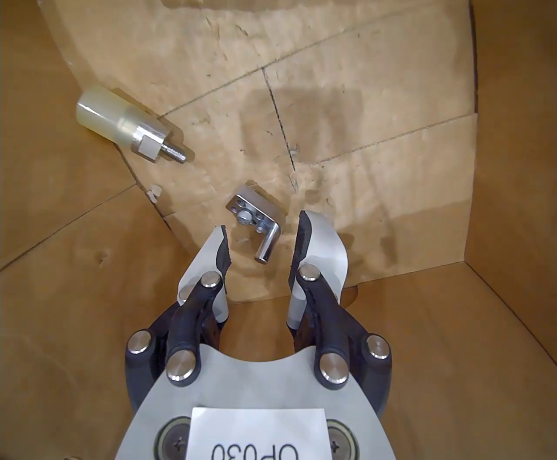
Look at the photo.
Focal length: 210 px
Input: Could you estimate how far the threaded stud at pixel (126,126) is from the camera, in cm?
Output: approx. 12.0 cm
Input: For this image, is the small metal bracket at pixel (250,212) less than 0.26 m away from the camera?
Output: yep
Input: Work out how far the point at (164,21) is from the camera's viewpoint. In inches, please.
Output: approx. 4.1 in
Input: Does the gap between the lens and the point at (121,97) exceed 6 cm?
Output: yep
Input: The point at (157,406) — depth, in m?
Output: approx. 0.054 m
